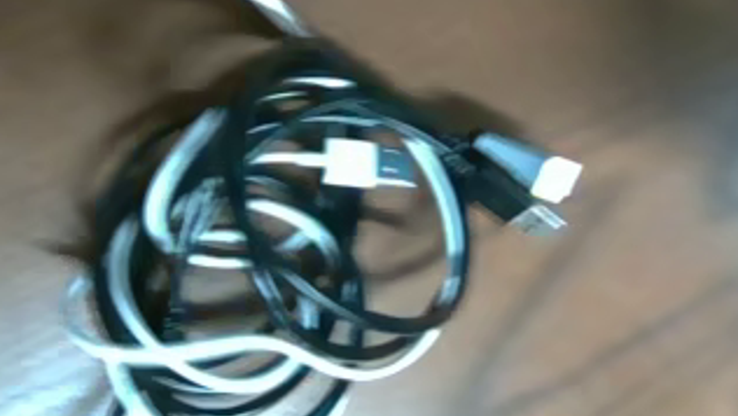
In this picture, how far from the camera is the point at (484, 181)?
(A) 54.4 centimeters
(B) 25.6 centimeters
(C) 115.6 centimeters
(B) 25.6 centimeters
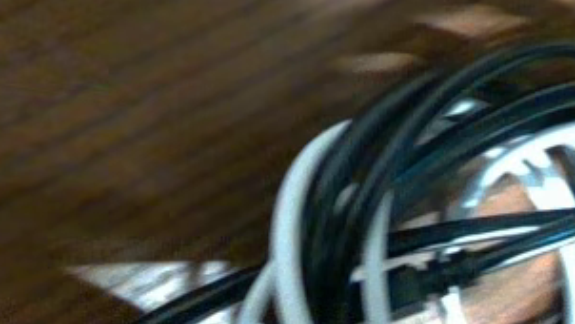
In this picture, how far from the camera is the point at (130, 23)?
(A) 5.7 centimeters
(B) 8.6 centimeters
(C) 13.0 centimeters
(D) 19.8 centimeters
(B) 8.6 centimeters
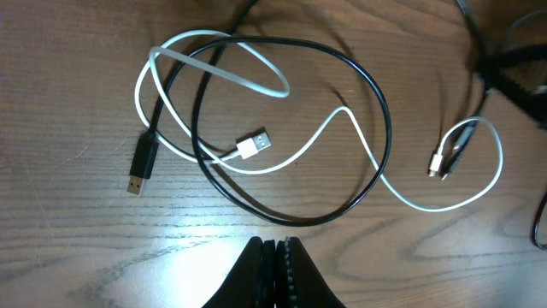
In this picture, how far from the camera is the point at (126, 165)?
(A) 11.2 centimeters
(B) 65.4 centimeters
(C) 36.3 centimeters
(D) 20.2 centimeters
(D) 20.2 centimeters
